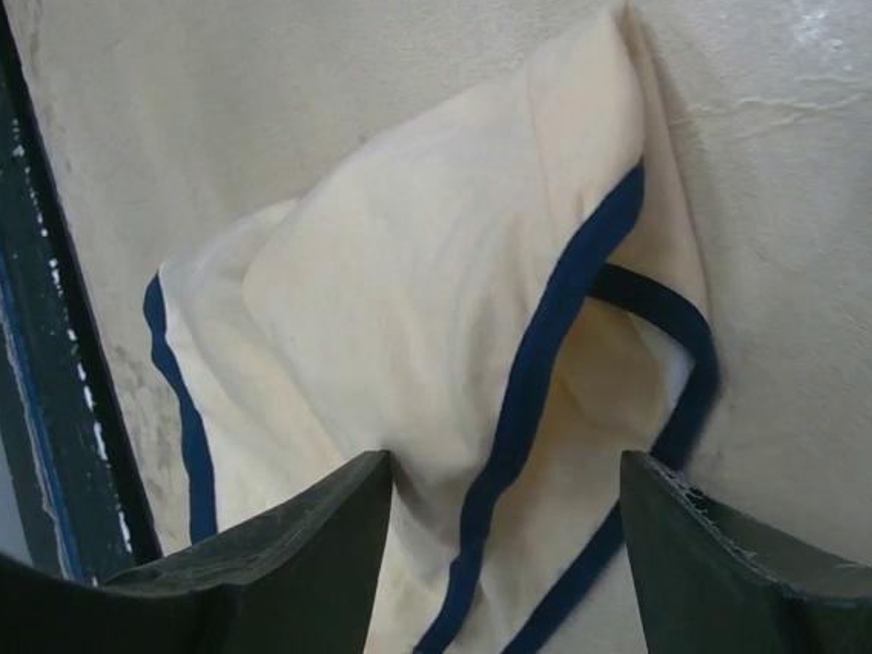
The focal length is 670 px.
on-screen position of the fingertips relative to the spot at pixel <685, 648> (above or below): Above.
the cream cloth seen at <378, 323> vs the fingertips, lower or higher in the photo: Higher.
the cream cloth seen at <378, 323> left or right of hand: Left.
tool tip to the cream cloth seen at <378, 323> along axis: 2.4 cm.
